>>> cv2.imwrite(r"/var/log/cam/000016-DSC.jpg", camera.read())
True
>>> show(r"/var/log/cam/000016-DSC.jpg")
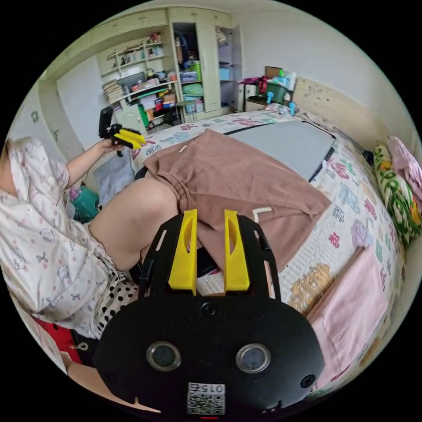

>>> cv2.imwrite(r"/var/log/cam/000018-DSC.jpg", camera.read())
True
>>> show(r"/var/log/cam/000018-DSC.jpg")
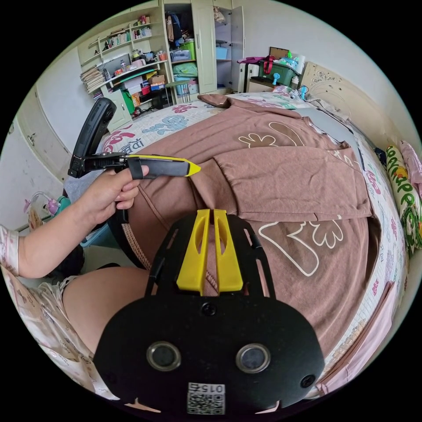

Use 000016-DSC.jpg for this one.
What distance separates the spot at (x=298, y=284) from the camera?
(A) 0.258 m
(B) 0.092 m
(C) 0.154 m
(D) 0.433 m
D
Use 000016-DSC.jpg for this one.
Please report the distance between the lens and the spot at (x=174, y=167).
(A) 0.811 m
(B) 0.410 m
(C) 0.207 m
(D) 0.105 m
A
